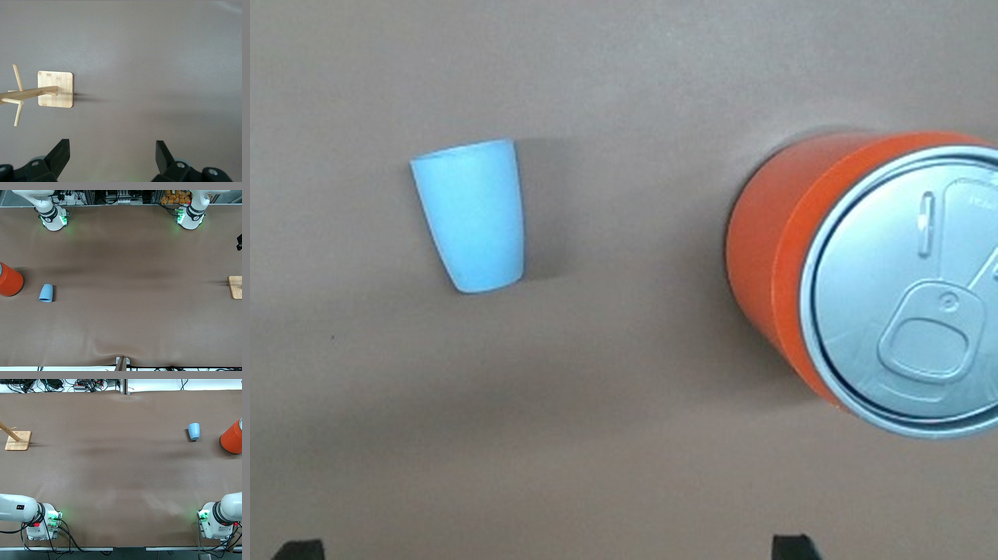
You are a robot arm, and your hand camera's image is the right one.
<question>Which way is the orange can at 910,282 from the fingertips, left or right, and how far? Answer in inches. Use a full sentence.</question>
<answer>With respect to the gripper tips, the lateral displacement of the orange can at 910,282 is 7.5 in to the right.</answer>
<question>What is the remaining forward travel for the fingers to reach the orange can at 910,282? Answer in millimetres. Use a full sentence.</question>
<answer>The approach depth from the fingertips to the orange can at 910,282 is about 266 mm.</answer>
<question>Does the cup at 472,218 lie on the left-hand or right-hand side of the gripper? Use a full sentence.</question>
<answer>The lateral correction needed for the cup at 472,218 is to the left.</answer>
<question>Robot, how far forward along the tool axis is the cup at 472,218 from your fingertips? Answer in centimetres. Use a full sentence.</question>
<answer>Measured along the approach axis, the fingertips are short of the cup at 472,218 by 39.9 cm.</answer>
